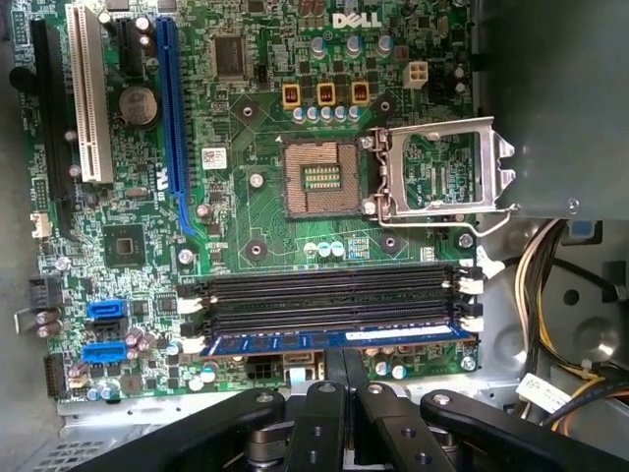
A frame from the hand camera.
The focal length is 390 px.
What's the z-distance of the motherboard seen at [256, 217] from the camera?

About 21.5 centimetres.

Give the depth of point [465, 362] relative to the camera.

22.6 centimetres, roughly.

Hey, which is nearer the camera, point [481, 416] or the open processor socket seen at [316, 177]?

Point [481, 416] is in front.

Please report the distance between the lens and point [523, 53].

It's roughly 18.2 centimetres from the lens.

